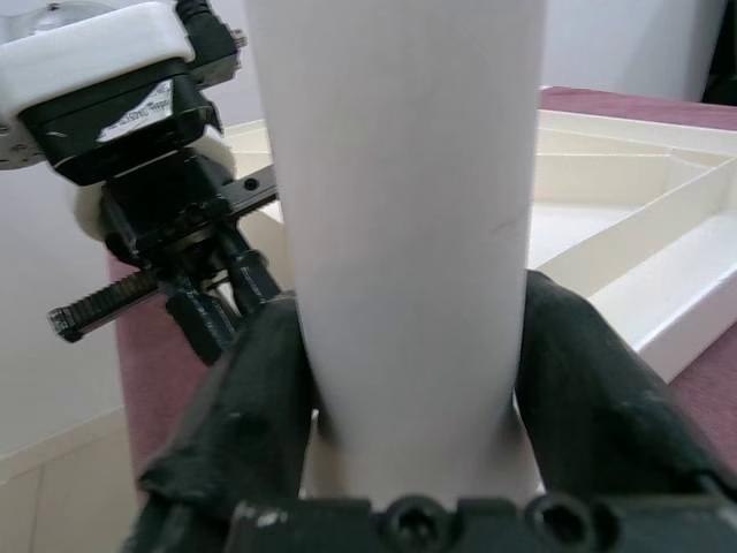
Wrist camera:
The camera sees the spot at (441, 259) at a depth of 62 mm.
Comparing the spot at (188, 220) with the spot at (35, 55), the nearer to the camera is the spot at (35, 55).
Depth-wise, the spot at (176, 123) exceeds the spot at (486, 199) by 58 mm.
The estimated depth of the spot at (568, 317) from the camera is 71 mm.
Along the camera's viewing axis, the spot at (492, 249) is 64 mm out.
